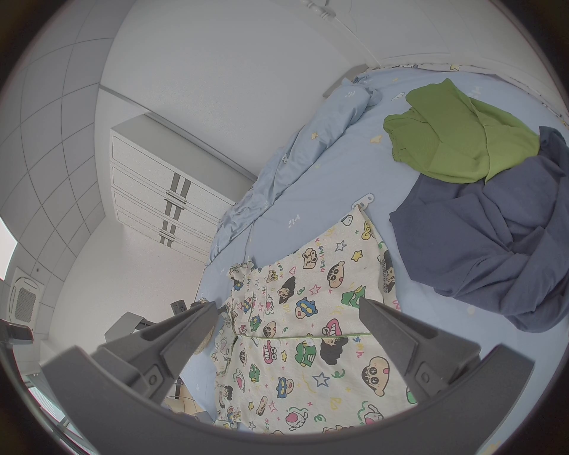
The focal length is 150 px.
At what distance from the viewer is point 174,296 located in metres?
2.277

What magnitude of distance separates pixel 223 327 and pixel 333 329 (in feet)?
1.564

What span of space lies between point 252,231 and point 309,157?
425mm

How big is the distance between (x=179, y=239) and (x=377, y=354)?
237.8 cm

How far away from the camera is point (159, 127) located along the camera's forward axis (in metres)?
1.183

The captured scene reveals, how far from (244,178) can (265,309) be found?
1631mm

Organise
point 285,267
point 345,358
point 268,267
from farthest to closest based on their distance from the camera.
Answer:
point 268,267, point 285,267, point 345,358

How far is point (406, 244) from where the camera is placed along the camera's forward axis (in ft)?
0.593

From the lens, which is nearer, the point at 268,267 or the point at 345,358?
the point at 345,358

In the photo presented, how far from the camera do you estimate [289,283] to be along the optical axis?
35.0 centimetres

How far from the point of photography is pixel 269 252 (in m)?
0.506

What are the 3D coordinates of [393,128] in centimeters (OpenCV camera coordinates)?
(20.7, -18.7, 22.0)

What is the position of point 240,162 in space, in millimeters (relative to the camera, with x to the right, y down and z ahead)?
(-505, -746, 1662)

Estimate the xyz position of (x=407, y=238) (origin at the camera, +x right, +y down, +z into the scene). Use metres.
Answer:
(0.176, 0.016, 0.183)

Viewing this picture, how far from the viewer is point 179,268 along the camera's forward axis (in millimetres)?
2268

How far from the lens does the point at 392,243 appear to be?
0.691 feet

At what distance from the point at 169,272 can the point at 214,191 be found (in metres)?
1.922

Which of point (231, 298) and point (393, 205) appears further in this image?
point (231, 298)

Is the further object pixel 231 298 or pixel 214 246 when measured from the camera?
pixel 214 246

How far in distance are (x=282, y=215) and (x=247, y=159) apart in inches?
53.43

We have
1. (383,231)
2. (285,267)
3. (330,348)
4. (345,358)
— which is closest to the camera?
(345,358)

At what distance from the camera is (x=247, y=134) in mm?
1419

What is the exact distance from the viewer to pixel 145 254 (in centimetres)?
200.7
